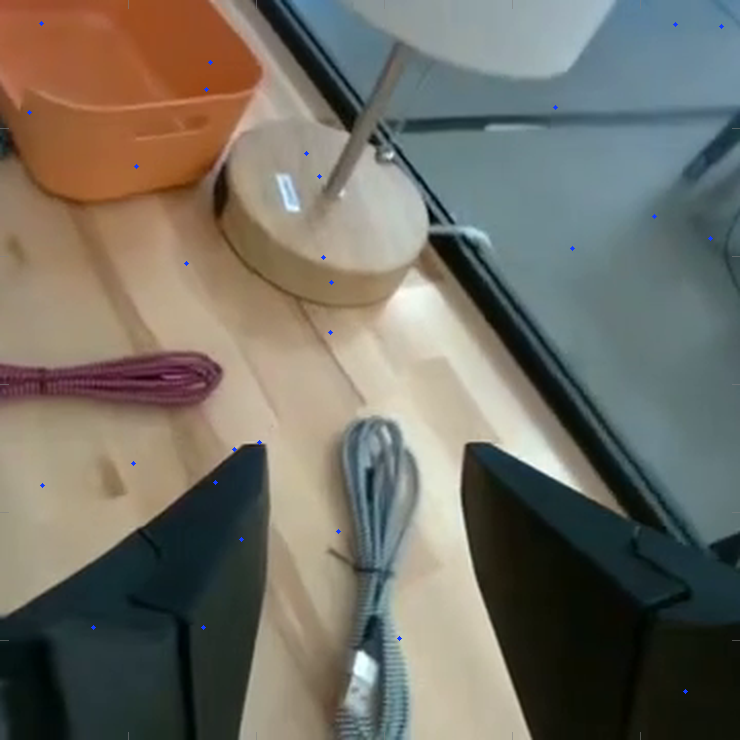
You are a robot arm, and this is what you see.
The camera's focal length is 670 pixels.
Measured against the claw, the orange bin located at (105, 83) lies left.
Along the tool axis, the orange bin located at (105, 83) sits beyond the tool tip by 15.8 inches.
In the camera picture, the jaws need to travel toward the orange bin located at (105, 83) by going up.
